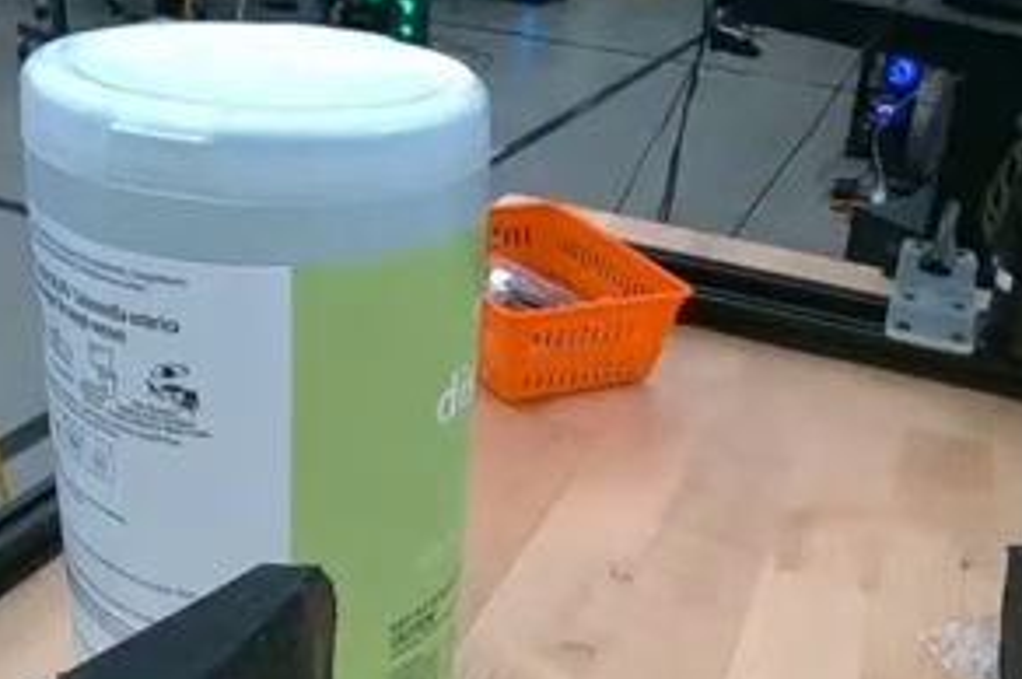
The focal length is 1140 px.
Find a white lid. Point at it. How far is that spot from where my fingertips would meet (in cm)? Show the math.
Where the fingertips would meet: at (664, 584), depth ≈ 11.0 cm
White lid: at (257, 85), depth ≈ 24.3 cm
Ahead = object depth - fingertip depth = 24.3 - 11.0 = 13.3 cm
Right of the fingertips ≈ -7.5 cm
Down from the fingertips ≈ -8.3 cm
Distance = √(ahead² + right² + down²) = √(13.3² + (-7.5)² + (-8.3)²) = 17.4 cm
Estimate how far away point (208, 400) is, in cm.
24.5
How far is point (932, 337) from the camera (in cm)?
65.8
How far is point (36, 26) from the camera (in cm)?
474.2
